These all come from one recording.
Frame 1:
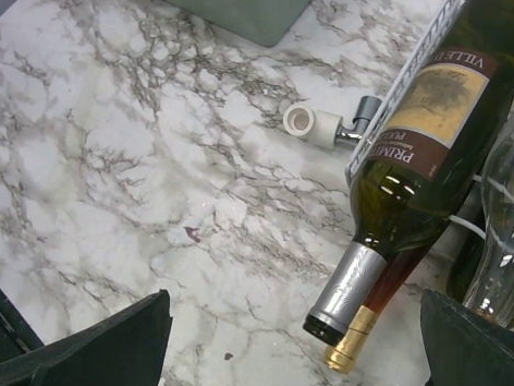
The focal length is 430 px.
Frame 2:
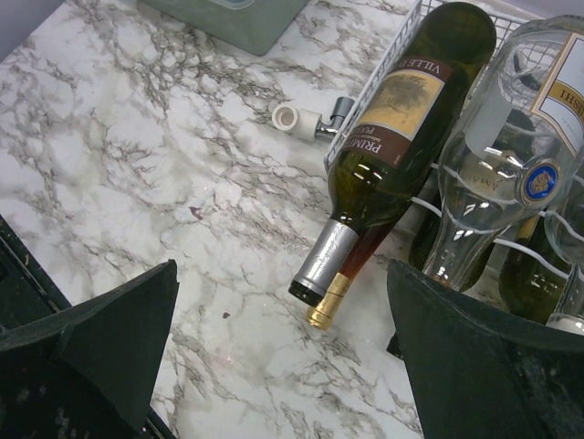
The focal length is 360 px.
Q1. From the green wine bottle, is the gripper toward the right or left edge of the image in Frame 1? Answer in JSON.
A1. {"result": "left"}

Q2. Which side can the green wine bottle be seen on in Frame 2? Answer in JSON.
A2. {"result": "right"}

